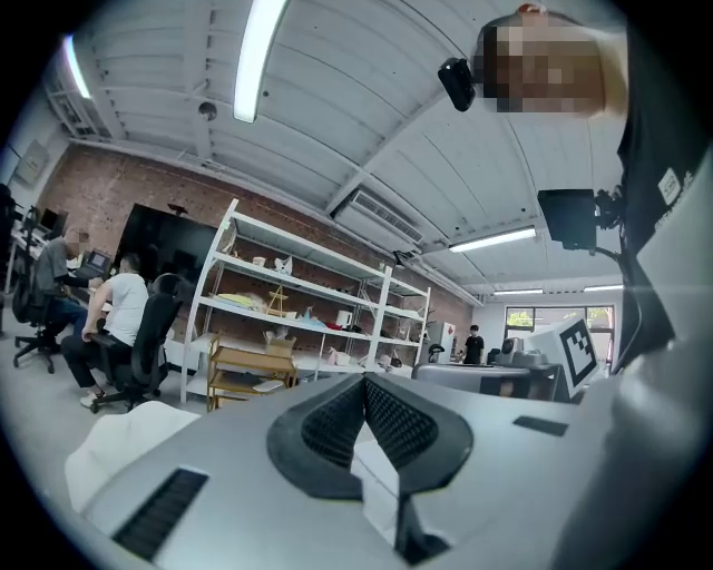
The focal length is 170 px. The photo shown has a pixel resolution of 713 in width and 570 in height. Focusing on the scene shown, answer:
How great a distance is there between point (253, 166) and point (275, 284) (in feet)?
5.632

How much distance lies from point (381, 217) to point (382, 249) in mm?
771

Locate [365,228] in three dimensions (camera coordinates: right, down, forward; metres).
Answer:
(0.103, -0.850, 2.387)

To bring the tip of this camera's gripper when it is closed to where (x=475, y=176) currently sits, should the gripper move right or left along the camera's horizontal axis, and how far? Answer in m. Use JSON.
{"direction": "right", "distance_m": 1.220}

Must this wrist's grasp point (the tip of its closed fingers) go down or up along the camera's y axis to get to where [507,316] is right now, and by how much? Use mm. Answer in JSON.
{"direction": "down", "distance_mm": 895}

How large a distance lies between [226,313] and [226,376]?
0.883 metres

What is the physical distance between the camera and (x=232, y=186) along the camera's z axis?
1.734 m

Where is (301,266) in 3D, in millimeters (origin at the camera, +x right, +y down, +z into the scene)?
(-767, -267, 2166)

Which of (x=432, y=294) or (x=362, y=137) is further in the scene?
(x=432, y=294)

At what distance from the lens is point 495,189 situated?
4.683ft

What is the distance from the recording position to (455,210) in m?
1.981

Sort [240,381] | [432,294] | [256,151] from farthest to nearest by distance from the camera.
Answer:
1. [432,294]
2. [256,151]
3. [240,381]

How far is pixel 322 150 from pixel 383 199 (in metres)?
1.006

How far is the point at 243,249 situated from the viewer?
1.799 m

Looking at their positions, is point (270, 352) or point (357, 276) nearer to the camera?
point (270, 352)

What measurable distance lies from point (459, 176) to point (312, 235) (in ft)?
6.513

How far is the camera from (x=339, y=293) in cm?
180.4

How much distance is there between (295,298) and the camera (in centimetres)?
210.2

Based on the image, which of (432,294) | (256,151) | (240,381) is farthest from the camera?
(432,294)

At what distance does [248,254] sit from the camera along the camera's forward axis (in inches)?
72.27

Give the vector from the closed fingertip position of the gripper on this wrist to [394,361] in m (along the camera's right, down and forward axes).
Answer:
(0.523, 1.051, 2.226)

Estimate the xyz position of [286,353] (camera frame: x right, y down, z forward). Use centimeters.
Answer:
(-66.8, 62.2, 143.2)

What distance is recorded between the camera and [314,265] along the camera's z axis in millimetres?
2266

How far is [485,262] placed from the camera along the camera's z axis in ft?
9.777

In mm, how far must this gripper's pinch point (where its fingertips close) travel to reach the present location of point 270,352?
1592

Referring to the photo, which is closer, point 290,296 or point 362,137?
point 362,137

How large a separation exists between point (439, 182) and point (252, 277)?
8.052 feet
